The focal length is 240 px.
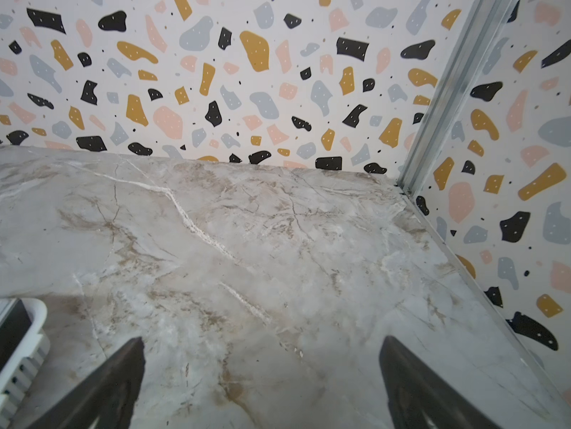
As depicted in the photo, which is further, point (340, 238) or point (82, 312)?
point (340, 238)

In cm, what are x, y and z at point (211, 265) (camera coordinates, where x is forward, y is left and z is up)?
(27.7, 8.8, -5.6)

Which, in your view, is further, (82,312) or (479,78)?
(479,78)

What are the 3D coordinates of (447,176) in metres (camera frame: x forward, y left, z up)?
(0.462, -0.288, 0.064)

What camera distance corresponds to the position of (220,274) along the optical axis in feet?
0.882

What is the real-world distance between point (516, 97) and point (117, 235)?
1.839ft

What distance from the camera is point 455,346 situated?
0.817 feet

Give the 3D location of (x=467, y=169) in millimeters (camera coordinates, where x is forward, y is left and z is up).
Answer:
(423, -293, 69)

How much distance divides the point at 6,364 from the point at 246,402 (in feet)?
0.529

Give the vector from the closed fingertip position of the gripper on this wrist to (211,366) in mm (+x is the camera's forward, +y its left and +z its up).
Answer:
(104, 52, -70)

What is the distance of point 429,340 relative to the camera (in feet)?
0.819

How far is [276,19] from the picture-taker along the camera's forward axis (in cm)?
38.3

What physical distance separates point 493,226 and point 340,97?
30.2cm

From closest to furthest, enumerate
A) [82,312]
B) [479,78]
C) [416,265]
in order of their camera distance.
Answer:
[82,312]
[416,265]
[479,78]

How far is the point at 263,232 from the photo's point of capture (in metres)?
0.332

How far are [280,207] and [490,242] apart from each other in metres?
0.306

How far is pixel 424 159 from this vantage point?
1.618 ft

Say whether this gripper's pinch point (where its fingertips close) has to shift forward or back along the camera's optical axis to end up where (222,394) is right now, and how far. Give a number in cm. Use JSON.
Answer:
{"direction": "forward", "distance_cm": 9.1}

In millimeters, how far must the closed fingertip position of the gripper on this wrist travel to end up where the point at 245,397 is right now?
126

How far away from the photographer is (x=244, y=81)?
426 mm

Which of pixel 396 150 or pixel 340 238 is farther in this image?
pixel 396 150

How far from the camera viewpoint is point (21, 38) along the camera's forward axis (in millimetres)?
358

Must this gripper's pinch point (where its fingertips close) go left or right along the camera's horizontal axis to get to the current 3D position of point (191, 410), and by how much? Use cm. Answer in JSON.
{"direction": "left", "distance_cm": 6.0}

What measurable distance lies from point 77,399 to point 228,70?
0.457 meters

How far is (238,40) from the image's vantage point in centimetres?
39.2

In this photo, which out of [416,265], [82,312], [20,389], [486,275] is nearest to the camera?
[20,389]

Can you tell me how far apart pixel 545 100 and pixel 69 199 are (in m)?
0.648
